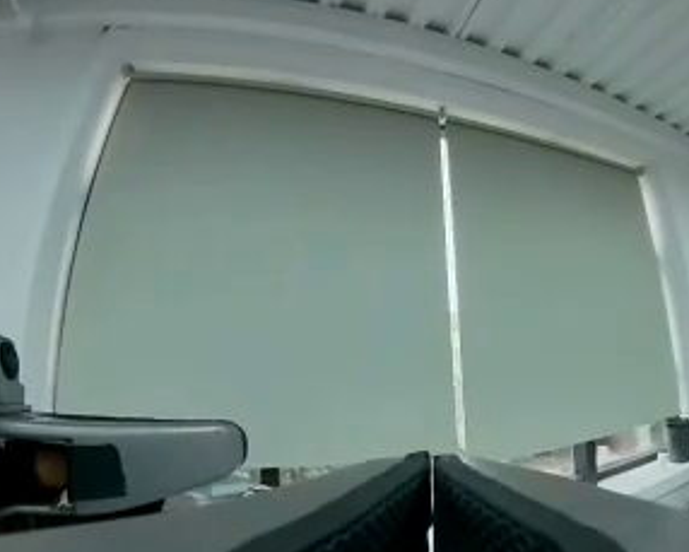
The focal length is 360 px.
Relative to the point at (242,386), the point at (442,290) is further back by 0.24 m.
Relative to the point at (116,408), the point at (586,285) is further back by 0.48 m.
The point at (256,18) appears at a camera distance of 1.72 m.
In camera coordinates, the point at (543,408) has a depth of 1.70 m.
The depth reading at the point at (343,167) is 1.92 m.
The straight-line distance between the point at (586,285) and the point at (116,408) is 2.61 m.
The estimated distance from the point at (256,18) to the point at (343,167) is 0.94 m.
